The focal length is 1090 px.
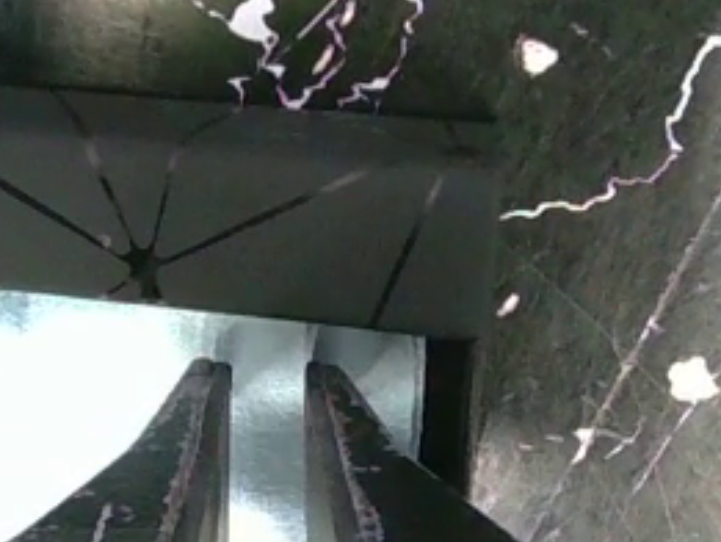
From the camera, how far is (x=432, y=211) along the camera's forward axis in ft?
0.383

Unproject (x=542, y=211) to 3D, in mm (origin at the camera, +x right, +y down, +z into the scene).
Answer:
(24, -8, 145)

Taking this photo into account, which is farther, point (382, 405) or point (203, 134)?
point (382, 405)

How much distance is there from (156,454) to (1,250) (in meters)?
0.033

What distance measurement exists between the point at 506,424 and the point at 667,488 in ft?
0.078

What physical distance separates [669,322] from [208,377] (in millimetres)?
62

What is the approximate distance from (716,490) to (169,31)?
98 mm

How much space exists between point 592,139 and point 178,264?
56 mm

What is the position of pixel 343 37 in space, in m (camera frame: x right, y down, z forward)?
(-0.002, -0.031, 0.141)

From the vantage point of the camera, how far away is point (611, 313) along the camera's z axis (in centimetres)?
14.8

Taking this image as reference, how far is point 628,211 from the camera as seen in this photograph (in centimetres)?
14.4

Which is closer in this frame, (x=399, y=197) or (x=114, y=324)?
(x=399, y=197)

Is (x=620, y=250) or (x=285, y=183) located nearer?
(x=285, y=183)

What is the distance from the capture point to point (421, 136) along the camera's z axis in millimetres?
129

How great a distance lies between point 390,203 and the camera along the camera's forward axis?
0.117 m

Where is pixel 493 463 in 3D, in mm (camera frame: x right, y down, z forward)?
(19, 28, 158)

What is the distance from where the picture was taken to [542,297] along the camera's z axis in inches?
5.86

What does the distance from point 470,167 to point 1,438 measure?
8.0 centimetres

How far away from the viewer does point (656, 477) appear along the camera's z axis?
0.155 m

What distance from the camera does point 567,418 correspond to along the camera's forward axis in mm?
154

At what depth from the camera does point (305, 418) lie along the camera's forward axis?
143 mm
